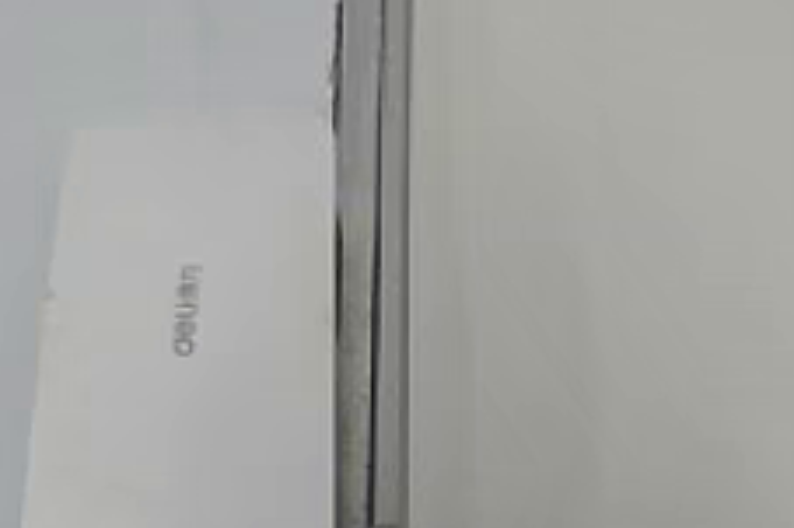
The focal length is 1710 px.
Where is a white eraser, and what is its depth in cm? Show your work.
Location: (183, 400)
Edges: (40, 386), (334, 386)
Size in pixels = 334 - 40 = 294 px
True size ≈ 6.1 cm
Depth = focal length · true size / size in pixels = 1710 · 6.1 / 294 = 35.5 cm
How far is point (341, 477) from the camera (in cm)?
36.5
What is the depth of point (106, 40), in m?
0.44
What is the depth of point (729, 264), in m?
0.40
